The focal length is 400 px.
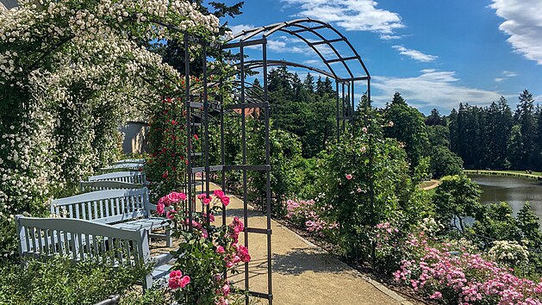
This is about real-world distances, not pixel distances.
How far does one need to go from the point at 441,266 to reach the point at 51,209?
14.6 feet

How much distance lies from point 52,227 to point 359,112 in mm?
4139

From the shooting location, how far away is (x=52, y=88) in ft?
17.2

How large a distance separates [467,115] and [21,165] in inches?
3308

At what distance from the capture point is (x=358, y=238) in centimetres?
525

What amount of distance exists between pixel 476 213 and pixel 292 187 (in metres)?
7.96

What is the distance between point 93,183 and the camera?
6.18 meters

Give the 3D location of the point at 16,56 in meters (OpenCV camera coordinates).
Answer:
(-2.79, -1.05, 4.40)

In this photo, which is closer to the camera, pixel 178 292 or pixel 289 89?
pixel 178 292

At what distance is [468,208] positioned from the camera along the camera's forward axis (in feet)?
44.3

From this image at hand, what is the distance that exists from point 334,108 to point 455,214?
83.0ft

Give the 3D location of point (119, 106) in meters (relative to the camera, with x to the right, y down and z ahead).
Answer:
(-3.77, -1.15, 9.98)

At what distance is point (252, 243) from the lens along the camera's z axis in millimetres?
6277

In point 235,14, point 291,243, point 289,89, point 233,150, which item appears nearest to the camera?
point 291,243

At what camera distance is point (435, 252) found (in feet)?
16.7

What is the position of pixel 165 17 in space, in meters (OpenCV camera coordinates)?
(-1.11, -1.43, 4.25)

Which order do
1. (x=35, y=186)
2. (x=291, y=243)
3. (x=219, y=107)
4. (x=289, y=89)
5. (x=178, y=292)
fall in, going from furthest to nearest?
(x=289, y=89) > (x=291, y=243) > (x=35, y=186) > (x=219, y=107) > (x=178, y=292)

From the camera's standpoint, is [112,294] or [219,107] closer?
[112,294]

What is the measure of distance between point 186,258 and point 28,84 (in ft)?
10.3

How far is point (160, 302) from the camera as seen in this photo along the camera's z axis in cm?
308

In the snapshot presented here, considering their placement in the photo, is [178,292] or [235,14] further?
[235,14]

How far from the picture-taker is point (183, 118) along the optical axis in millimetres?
7133

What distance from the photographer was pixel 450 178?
13953mm
